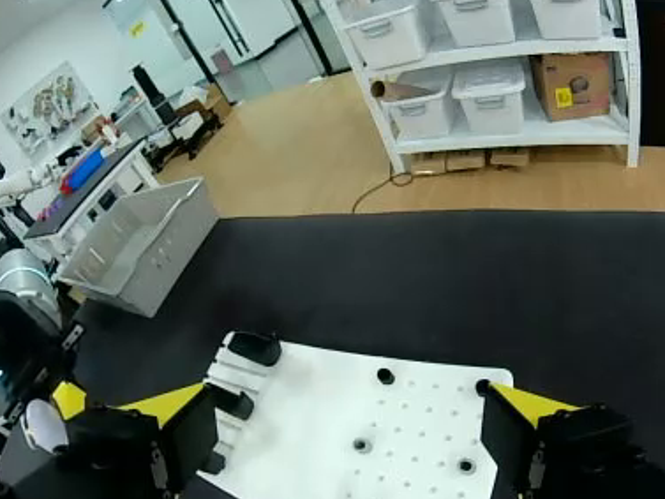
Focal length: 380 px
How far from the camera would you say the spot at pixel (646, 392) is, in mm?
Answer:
180 mm.
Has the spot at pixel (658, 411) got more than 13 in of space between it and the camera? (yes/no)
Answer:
No.
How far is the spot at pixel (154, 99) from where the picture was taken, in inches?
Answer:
133.3 in.
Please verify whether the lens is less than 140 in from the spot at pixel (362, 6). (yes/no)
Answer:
Yes.
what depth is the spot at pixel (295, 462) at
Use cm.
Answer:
26.6 cm.
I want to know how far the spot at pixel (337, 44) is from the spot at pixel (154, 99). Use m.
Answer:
1.966 m.
